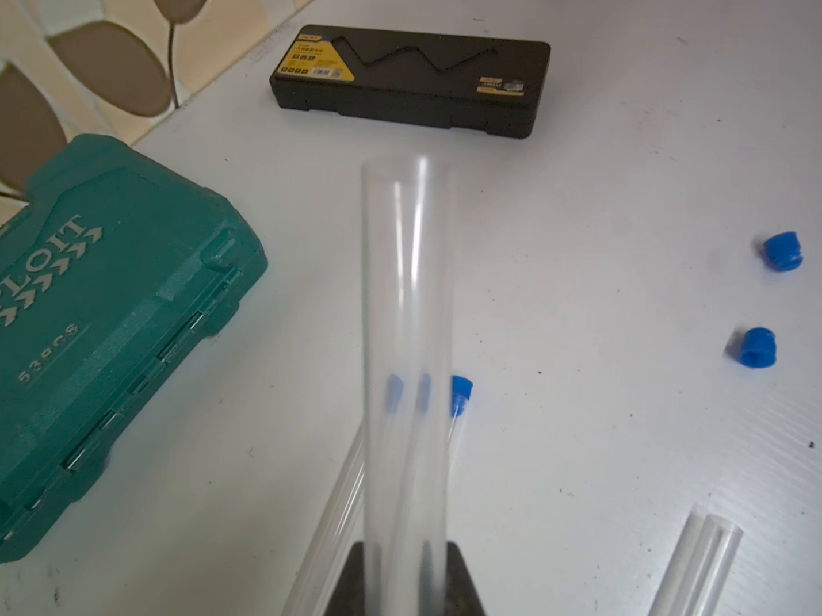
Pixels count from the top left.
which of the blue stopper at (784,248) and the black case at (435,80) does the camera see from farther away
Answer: the black case
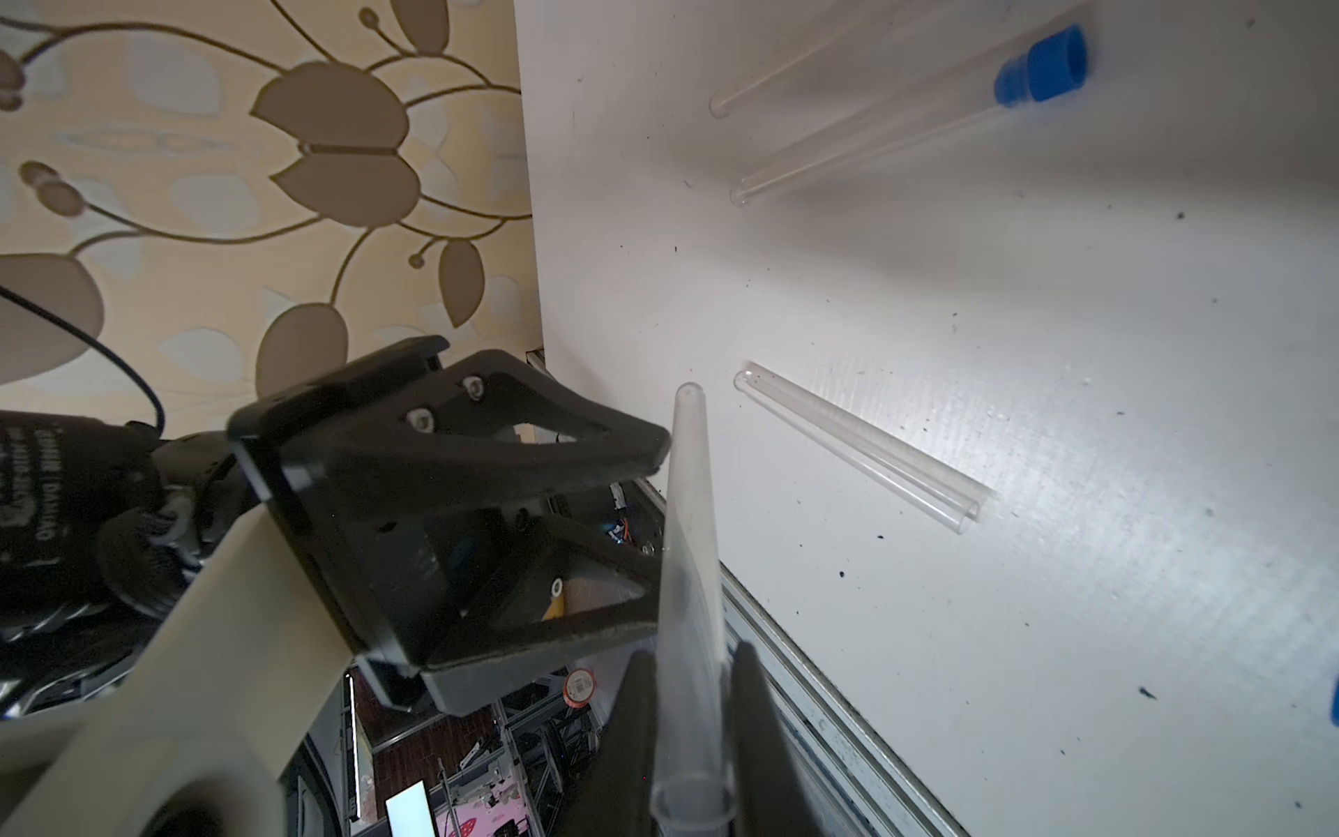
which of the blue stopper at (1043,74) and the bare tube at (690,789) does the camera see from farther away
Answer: the blue stopper
